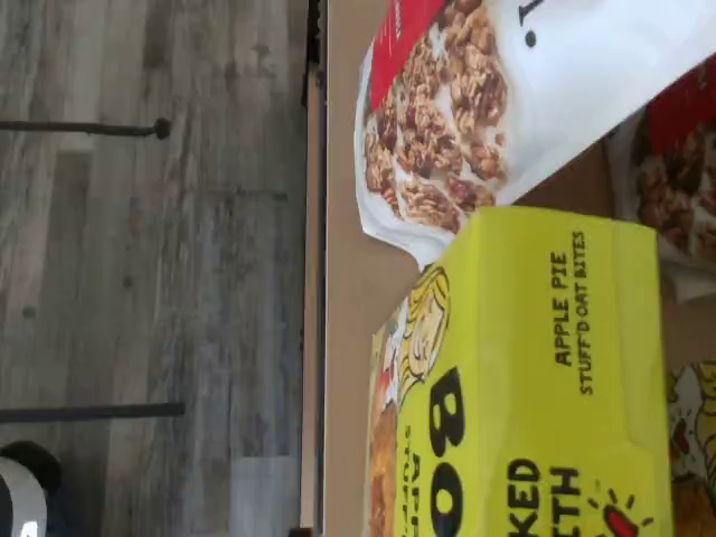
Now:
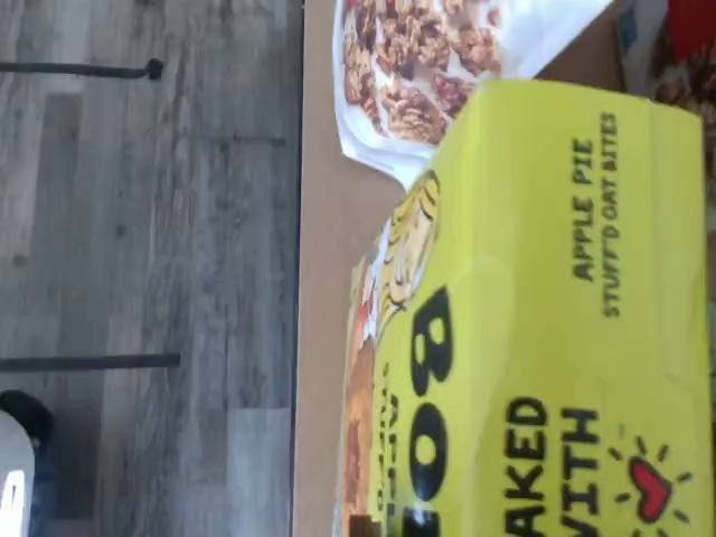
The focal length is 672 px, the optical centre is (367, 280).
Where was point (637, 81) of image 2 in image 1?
[620, 171]
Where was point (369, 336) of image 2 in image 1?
[391, 400]
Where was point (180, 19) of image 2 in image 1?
[187, 81]
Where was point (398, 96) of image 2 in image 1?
[416, 190]
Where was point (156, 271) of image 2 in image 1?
[161, 321]
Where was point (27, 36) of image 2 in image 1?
[39, 96]
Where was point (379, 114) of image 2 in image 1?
[398, 202]
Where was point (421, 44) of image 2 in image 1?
[437, 152]
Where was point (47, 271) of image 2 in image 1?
[56, 322]
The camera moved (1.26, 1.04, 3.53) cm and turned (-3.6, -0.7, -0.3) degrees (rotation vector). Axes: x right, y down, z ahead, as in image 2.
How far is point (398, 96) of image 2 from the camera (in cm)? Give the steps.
In image 1: (416, 190)
Lens distortion: small
With the camera's turn undone = (416, 190) rotated by (3.6, 0.7, 0.3) degrees = (425, 147)
Shift in y = 147 − 96 = 51 px
Pixels from centre = 147 − 280 = -133 px
Depth = (focal length × move down − pixels from centre × move ahead) ÷ shift = (672 × 1.04 − (-133) × 3.53) ÷ 51 = (698.88 − (-469.49)) ÷ 51 = 1168.37 ÷ 51 = 22.9 cm
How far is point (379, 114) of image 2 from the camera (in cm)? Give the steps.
In image 1: (398, 202)
Lens distortion: small
With the camera's turn undone = (398, 202) rotated by (3.6, 0.7, 0.3) degrees = (407, 159)
Shift in y = 159 − 114 = 45 px
Pixels from centre = 159 − 280 = -121 px
Depth = (focal length × move down − pixels from centre × move ahead) ÷ shift = (672 × 1.04 − (-121) × 3.53) ÷ 45 = (698.88 − (-427.13)) ÷ 45 = 1126.01 ÷ 45 = 25.0 cm
